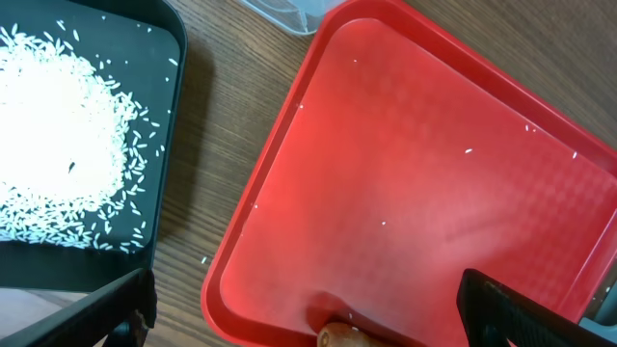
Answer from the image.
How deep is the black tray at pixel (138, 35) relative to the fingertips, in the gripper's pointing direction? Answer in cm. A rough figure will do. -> 16 cm
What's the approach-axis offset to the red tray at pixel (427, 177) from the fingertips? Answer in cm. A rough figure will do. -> 18 cm
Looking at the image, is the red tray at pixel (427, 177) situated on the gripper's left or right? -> right
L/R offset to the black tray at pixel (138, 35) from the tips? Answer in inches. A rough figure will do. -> 4 in to the left
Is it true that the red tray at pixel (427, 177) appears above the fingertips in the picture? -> yes
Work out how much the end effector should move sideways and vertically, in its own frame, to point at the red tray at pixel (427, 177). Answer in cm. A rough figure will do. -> 11 cm to the right, 5 cm down
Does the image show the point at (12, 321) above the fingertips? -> no
